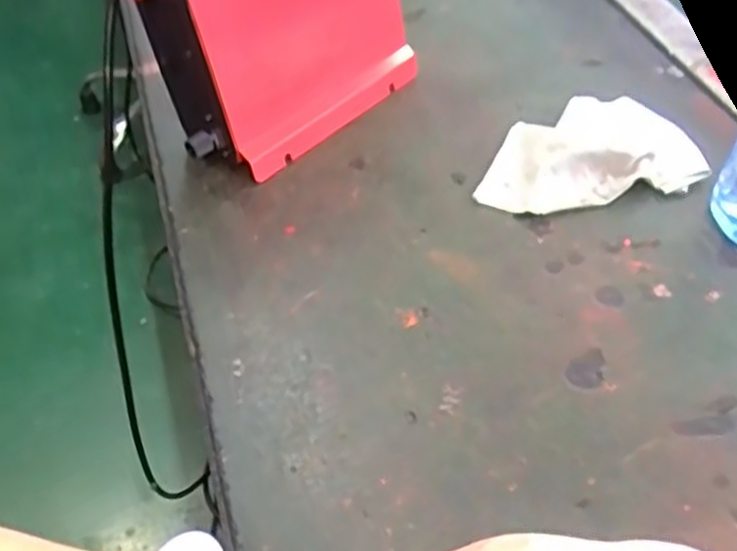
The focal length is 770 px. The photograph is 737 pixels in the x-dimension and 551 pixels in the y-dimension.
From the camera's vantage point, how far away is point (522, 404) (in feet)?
1.286

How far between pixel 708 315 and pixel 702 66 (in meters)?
0.241

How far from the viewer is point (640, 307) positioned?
43.4 cm

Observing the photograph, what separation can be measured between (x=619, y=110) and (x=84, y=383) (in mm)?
972

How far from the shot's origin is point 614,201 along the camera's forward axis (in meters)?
0.488

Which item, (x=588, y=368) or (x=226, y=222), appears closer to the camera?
(x=588, y=368)

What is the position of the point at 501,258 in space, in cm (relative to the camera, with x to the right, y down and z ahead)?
(7.8, -1.0, 45.8)

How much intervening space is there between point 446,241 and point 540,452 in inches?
5.81

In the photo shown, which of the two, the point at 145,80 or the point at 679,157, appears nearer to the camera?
the point at 679,157

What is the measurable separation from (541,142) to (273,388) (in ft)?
0.797

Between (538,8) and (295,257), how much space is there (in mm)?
331

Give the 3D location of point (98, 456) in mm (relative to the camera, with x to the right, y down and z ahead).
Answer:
(-417, 280, 1193)

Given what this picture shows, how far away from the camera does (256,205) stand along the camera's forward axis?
49.6 centimetres

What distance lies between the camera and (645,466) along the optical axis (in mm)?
370

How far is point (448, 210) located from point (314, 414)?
0.546 ft

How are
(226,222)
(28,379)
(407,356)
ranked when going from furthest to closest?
(28,379) → (226,222) → (407,356)

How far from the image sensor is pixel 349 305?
0.442 meters

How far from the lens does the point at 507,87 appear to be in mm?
567

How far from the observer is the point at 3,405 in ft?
4.048

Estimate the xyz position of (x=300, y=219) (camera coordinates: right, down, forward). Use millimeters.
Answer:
(-43, -35, 483)

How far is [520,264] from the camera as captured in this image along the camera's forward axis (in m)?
0.452

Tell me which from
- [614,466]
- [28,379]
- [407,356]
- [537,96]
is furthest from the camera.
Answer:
[28,379]

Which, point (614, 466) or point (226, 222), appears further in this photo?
point (226, 222)
